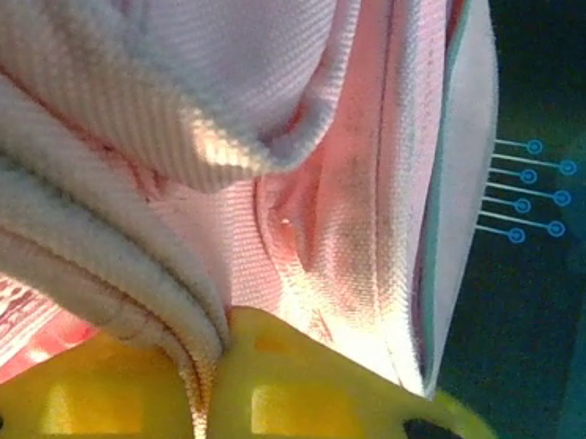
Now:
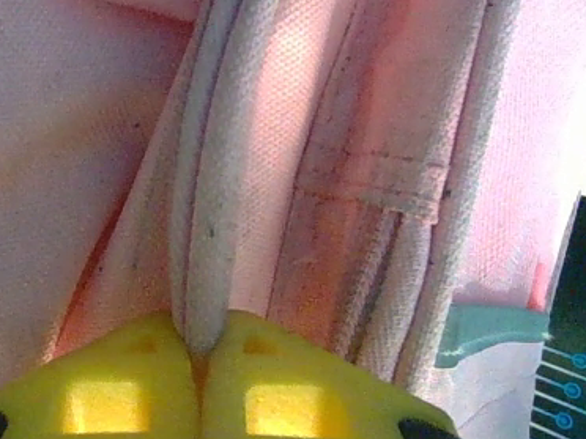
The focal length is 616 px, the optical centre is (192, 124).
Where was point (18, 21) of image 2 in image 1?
out of view
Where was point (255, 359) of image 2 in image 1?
on the gripper
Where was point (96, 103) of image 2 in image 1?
out of view
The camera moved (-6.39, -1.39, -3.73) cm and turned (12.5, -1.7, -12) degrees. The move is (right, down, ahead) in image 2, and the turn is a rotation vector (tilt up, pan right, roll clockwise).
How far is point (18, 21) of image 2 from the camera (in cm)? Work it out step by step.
Same point in image 1: out of view, so can't triangulate
Depth ~ 11.1 cm
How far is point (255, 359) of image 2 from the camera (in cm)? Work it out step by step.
Same point in image 1: it moves with the camera, so can't triangulate
Depth ~ 7.5 cm
